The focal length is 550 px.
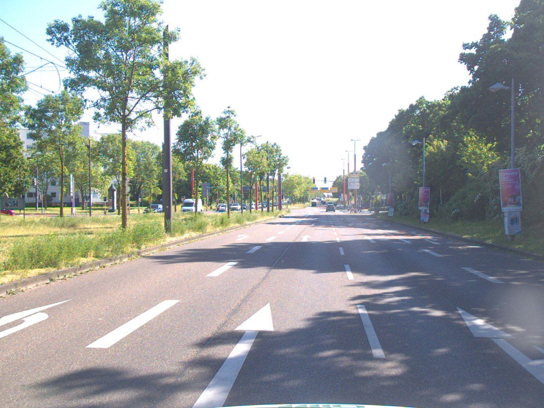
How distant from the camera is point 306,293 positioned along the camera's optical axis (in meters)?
9.32

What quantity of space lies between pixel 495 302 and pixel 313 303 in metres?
2.92

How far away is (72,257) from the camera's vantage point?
1224cm

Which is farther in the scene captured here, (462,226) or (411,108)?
(411,108)

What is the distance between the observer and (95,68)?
52.5 feet

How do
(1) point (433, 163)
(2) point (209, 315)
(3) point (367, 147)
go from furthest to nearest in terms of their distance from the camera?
1. (3) point (367, 147)
2. (1) point (433, 163)
3. (2) point (209, 315)

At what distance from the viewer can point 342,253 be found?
17060mm

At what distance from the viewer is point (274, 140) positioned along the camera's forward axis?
6843cm

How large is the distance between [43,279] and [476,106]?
19914 mm

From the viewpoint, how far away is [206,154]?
28209mm

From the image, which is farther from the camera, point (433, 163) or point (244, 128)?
point (433, 163)

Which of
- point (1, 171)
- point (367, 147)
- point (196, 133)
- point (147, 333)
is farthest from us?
point (367, 147)

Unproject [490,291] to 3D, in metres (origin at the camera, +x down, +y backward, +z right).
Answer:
(1.51, -9.77, 3.95)

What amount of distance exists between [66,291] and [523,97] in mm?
22222

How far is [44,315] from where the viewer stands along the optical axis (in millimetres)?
7571

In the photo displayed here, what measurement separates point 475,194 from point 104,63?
27952mm

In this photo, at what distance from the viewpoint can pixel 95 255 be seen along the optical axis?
13.7 meters

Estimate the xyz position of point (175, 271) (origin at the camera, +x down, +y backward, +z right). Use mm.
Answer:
(1430, -12234, -2121)

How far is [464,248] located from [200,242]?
986 centimetres

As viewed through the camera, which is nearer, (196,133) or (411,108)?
(196,133)

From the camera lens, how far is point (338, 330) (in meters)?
6.79

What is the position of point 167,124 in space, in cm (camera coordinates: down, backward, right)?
(-311, -2269, -428)

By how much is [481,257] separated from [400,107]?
42.1 m
